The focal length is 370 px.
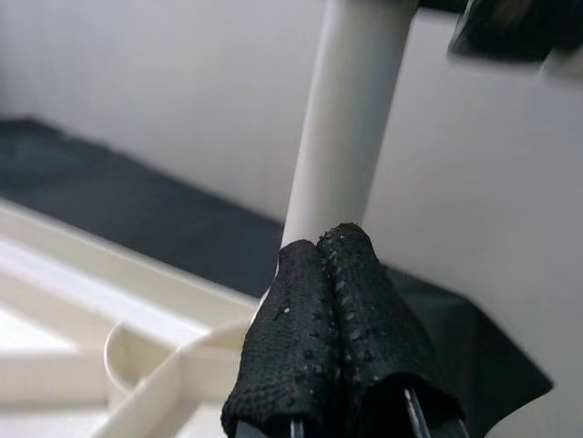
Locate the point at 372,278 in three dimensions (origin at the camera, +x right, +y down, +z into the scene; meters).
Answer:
(0.015, 0.011, 0.070)

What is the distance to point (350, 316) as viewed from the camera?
0.205 ft

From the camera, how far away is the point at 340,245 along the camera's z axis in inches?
3.28

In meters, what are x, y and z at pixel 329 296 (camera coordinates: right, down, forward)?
(0.007, 0.014, 0.069)

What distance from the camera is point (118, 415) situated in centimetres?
17.6

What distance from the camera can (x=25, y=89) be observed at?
2.758ft

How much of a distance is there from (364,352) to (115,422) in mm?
169

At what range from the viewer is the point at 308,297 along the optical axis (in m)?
0.066

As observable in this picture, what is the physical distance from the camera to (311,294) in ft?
0.220

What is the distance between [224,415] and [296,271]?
29 millimetres

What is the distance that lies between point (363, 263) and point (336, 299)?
0.035 ft

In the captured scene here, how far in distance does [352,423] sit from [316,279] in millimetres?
25

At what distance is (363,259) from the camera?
7.6 cm

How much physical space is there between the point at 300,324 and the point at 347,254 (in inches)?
0.90

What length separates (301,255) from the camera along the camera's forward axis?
3.26 inches

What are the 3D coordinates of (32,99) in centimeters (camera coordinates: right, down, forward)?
(-59.0, -26.8, 84.0)

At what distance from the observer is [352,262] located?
75 millimetres
